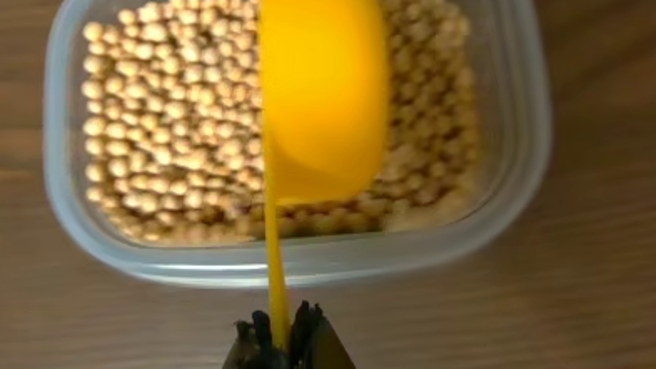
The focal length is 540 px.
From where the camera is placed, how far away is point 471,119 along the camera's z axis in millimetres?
198

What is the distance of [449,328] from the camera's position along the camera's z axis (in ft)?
0.74

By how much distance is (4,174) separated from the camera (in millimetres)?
249

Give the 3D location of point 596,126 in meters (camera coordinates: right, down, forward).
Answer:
(0.110, -0.024, 0.235)

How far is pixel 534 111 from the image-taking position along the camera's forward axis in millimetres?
164

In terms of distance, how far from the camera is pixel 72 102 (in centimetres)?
17.9

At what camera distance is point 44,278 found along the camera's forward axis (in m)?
0.24

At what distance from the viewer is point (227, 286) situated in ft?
0.55

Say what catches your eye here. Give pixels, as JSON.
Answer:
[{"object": "yellow scoop", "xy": [322, 74]}]

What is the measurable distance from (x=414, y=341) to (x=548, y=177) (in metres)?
0.09

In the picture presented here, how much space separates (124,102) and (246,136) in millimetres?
45

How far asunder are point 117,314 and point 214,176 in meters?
0.09

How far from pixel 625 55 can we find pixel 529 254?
0.09 metres

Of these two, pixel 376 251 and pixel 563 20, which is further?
pixel 563 20

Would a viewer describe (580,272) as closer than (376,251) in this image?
No

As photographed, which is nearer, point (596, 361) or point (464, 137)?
point (464, 137)

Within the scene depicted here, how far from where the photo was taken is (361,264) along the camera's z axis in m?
0.17

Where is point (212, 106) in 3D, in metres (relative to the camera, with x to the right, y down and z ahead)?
(-0.042, -0.029, 0.195)
